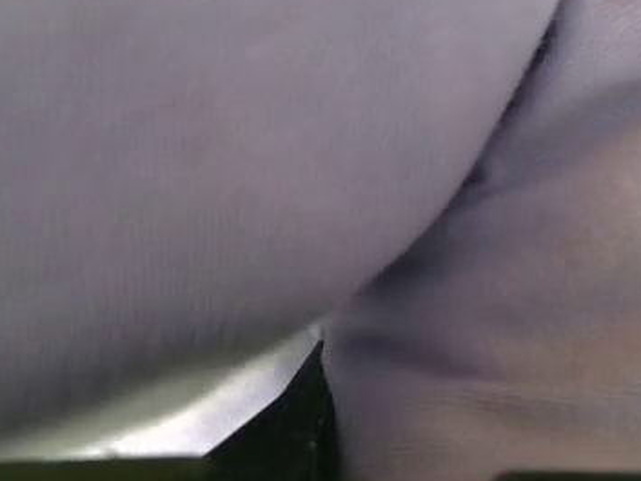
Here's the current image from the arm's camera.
the lavender cloth at <173, 104> z-depth: 4.1 inches
point-to-point distance point <344, 425>–the lavender cloth at <173, 104>: 2.0 inches
real distance point <404, 329> to point <22, 75>: 2.5 inches
